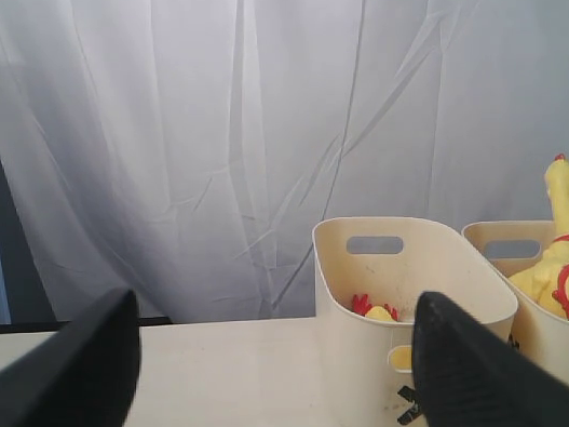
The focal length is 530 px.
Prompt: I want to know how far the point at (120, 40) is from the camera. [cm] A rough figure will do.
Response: Maybe 73 centimeters.

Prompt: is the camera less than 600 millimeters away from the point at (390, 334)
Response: yes

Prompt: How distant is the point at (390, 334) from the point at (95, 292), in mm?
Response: It's about 681 millimeters.

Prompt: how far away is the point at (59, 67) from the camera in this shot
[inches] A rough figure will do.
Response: 30 inches from the camera.

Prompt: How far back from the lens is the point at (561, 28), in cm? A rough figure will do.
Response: The point at (561, 28) sits about 77 centimeters away.

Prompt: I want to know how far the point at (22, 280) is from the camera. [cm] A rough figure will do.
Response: That's 101 centimeters.

